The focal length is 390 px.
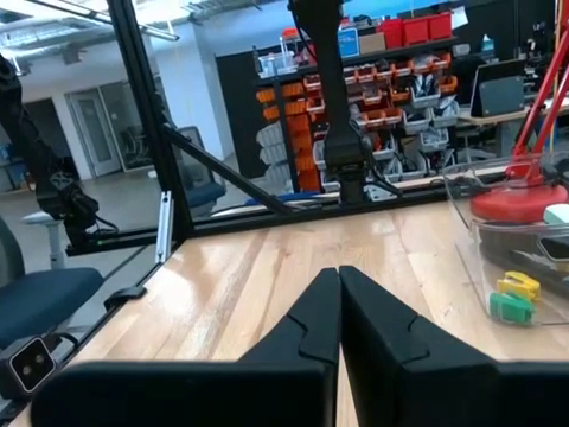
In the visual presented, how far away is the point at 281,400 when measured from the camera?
3.5cm

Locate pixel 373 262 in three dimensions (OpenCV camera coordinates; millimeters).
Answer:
(128, 70, 541)

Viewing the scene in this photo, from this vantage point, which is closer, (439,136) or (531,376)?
(531,376)

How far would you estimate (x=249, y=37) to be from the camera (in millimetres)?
4918

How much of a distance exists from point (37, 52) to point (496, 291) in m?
5.666

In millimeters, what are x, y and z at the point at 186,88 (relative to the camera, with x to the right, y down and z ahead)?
(-1287, -1654, 5126)

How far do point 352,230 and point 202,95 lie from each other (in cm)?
490.2

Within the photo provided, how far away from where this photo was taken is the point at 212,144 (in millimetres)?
5159

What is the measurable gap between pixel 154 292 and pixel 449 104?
207.4cm

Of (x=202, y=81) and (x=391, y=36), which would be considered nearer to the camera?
(x=391, y=36)

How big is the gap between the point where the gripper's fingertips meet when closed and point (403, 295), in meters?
0.368

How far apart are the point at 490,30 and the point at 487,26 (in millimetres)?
49

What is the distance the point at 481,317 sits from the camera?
1.244 feet

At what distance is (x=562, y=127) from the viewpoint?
3622 millimetres

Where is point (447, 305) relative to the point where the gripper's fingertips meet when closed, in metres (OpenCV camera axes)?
(0.163, 0.081, 0.302)

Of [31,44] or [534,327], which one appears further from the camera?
[31,44]

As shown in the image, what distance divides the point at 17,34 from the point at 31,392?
5.527 metres

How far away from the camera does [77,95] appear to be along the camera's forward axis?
484.3 centimetres

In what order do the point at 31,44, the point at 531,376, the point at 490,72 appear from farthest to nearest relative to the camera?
the point at 31,44
the point at 490,72
the point at 531,376

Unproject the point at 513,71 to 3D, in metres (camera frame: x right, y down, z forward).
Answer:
(1.242, -0.767, 2.018)

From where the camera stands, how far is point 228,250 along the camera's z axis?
704mm

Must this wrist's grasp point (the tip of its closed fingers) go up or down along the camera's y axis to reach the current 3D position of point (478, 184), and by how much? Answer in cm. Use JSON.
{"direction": "up", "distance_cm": 7.0}

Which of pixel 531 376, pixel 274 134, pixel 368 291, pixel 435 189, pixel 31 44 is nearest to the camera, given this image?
pixel 531 376

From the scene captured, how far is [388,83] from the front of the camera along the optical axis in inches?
87.62

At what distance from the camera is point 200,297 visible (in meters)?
0.550

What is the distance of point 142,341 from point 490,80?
2202mm

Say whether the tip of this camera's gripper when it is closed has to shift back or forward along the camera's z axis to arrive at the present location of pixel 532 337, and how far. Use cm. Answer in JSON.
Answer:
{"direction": "forward", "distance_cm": 22.9}
